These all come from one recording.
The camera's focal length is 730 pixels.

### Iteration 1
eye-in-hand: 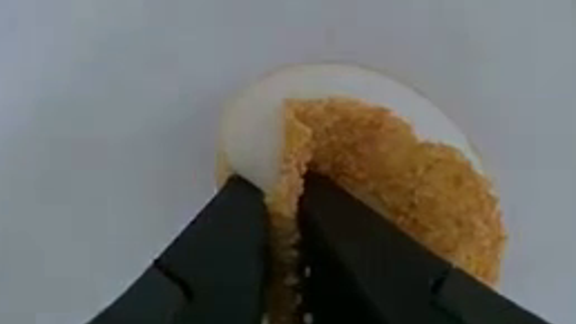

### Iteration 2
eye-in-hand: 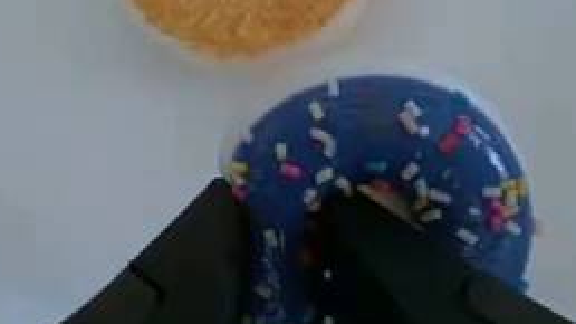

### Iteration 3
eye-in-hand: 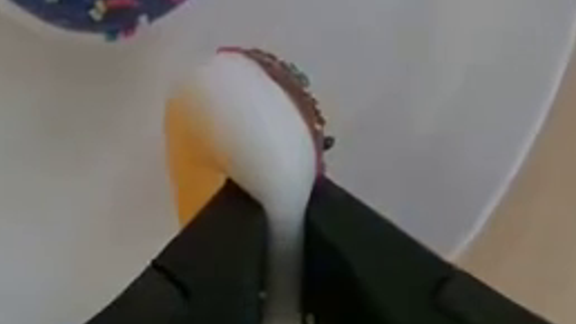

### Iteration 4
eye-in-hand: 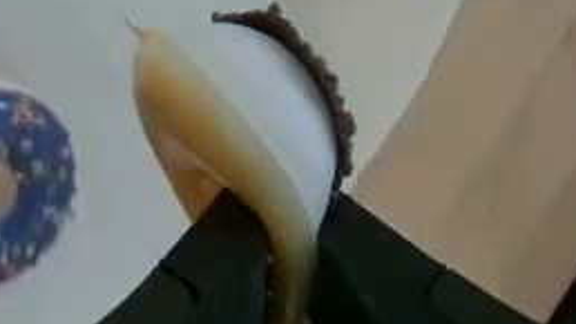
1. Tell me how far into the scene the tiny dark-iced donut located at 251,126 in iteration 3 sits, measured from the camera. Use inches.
4.1 inches
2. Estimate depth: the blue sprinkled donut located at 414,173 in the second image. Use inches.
3.7 inches
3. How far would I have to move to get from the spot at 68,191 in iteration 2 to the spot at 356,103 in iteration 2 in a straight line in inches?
3.0 inches
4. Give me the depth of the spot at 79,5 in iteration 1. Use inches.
4.5 inches
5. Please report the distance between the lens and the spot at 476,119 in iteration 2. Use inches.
3.8 inches
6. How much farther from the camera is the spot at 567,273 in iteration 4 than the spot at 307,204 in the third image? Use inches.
9.7 inches
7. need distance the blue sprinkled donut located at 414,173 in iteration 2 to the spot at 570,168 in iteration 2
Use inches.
2.8 inches
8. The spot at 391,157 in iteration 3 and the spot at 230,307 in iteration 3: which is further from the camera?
the spot at 391,157 in iteration 3
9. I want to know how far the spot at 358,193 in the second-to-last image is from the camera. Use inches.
5.8 inches
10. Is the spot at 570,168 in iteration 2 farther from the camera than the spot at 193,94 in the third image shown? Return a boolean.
true
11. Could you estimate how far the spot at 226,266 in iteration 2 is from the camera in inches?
2.9 inches
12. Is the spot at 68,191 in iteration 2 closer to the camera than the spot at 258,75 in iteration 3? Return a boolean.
false
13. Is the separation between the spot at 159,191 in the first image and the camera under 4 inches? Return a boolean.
false
